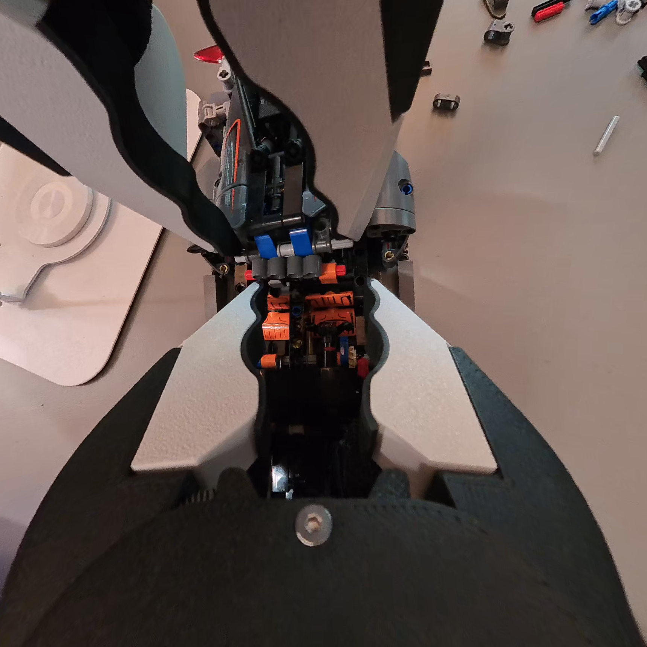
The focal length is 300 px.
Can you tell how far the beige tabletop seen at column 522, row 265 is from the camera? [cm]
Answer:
17.2cm.
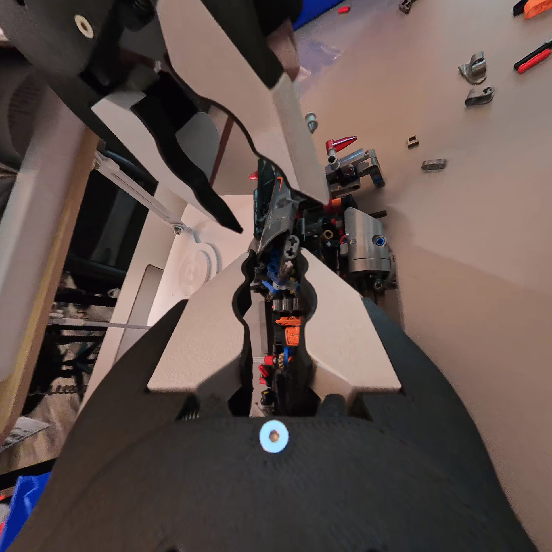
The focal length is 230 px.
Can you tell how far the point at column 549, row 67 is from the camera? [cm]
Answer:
15.4cm.
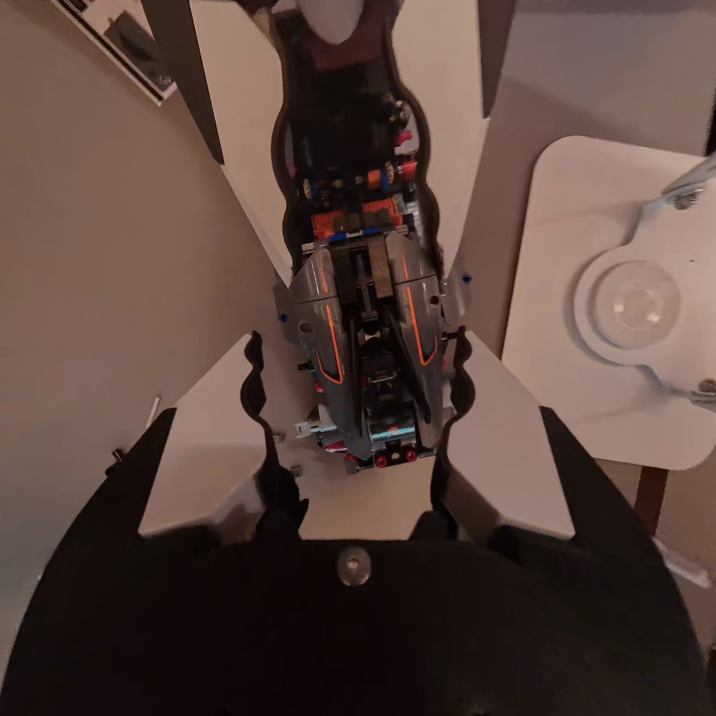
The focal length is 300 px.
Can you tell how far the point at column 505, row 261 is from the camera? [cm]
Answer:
22.2cm.
